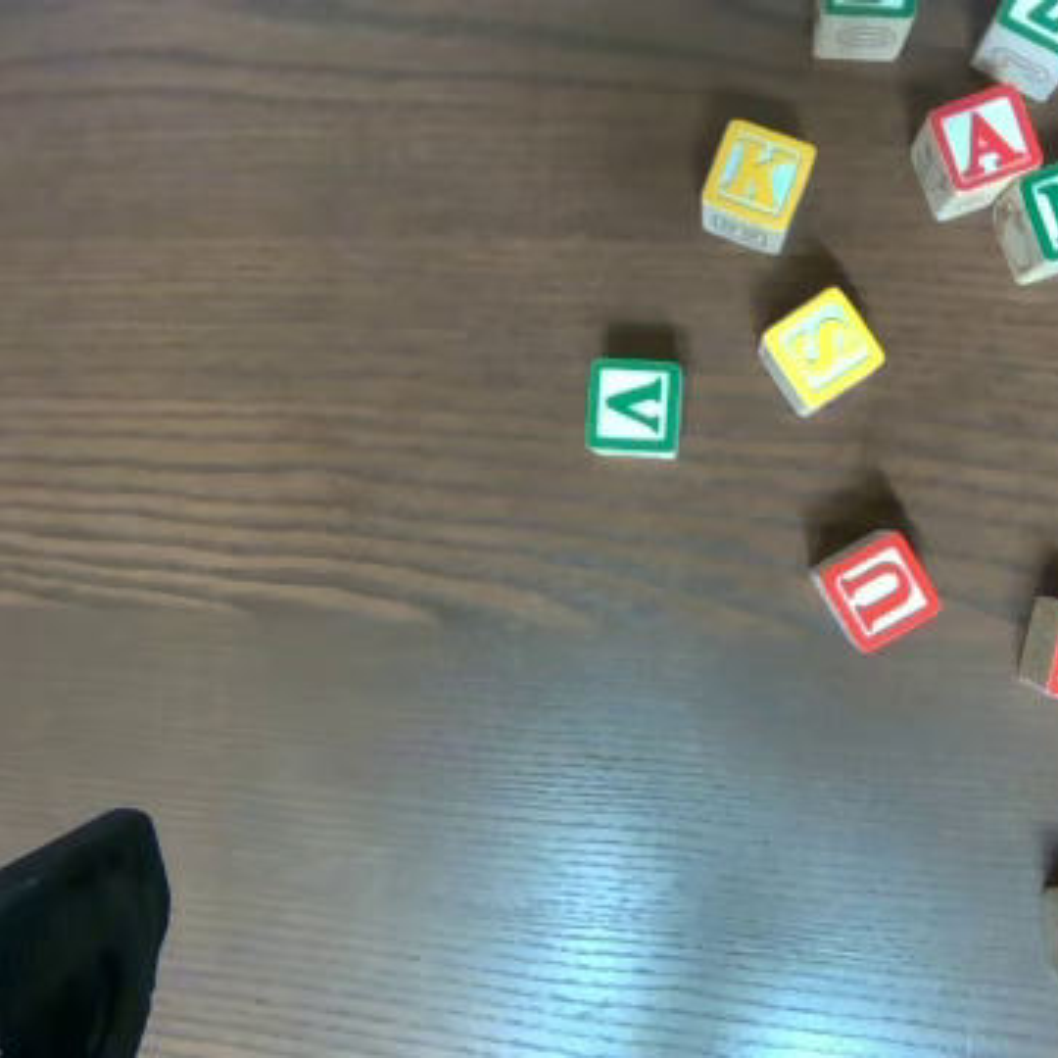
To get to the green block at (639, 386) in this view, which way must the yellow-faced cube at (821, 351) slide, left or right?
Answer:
Left.
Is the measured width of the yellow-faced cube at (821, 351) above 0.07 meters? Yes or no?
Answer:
No.
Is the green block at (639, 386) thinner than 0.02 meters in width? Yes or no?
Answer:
No.
